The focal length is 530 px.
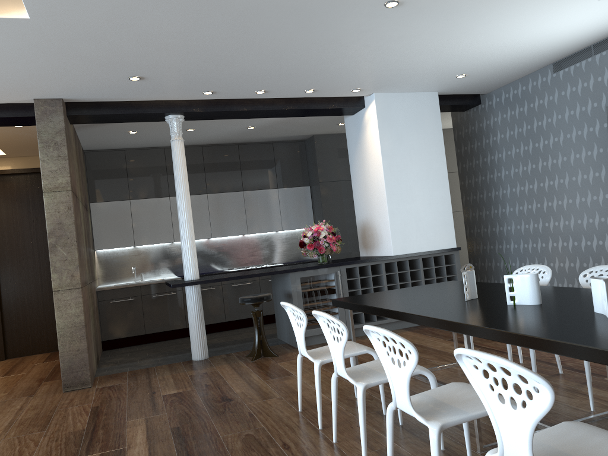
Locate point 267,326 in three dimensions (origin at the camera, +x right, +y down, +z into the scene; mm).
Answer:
(-562, 1520, 8097)

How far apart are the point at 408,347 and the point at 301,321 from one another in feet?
5.19

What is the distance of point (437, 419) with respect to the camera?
7.19 ft

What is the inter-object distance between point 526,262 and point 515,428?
576 centimetres

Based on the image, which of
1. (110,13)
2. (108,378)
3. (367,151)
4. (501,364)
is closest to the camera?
(501,364)

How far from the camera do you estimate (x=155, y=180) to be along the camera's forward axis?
8.32 metres

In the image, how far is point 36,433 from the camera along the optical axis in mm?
4063

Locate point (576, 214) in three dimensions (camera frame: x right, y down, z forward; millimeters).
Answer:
(3157, -161, 6092)

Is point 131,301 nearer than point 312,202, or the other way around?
point 131,301

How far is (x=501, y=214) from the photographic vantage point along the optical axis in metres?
7.31

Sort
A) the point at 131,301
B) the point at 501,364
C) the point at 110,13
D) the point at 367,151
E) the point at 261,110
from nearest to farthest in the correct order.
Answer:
the point at 501,364, the point at 110,13, the point at 261,110, the point at 367,151, the point at 131,301

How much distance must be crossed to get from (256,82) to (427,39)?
5.99 feet

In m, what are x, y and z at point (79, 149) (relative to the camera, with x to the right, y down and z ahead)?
(-3.05, -1.07, 7.14)

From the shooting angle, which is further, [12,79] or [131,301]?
[131,301]

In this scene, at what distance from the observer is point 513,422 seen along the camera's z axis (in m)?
1.65

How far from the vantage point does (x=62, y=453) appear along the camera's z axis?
3.54 meters

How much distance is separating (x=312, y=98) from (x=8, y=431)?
188 inches

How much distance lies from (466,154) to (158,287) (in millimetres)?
5017

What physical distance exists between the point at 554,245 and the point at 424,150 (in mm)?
1969

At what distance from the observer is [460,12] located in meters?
4.41

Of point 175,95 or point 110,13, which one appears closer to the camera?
point 110,13

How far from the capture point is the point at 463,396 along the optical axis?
2.41 metres

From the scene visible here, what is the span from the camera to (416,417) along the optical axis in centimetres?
221
